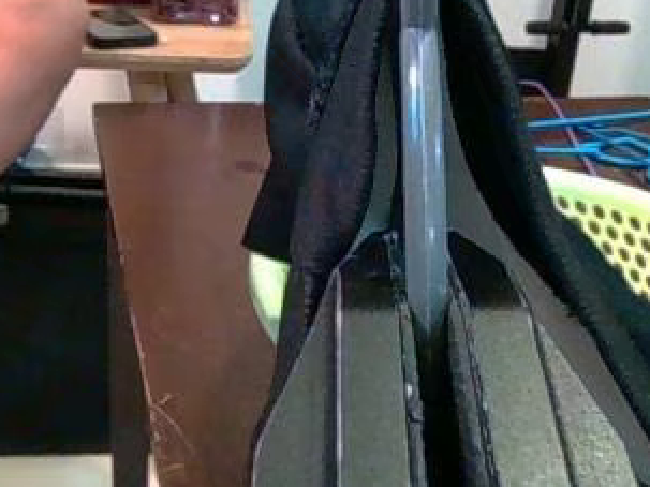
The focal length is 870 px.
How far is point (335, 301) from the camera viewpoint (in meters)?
0.09

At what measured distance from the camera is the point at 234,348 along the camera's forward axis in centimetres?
55.4

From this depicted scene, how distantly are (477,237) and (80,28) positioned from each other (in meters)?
0.75

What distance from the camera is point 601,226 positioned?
0.57m

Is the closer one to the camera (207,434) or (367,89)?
(367,89)

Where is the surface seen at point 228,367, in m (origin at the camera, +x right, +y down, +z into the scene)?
(-0.058, 0.074, 0.535)

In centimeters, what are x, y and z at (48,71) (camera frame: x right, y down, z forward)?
(-26.3, -16.3, 81.4)

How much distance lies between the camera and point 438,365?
0.09m

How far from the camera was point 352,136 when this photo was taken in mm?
114

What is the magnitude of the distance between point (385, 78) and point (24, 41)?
74.8 cm

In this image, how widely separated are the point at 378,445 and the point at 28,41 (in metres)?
0.79

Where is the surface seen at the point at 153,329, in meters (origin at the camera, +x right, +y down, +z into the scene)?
(-0.109, 0.053, 0.563)

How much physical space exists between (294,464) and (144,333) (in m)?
0.50

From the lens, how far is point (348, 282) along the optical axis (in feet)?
0.29

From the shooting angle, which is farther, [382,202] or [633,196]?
[633,196]

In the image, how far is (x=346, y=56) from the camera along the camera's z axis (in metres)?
0.12

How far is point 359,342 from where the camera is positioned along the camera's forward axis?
0.260ft

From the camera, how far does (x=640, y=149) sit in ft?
3.06

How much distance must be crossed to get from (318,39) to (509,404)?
0.08 metres
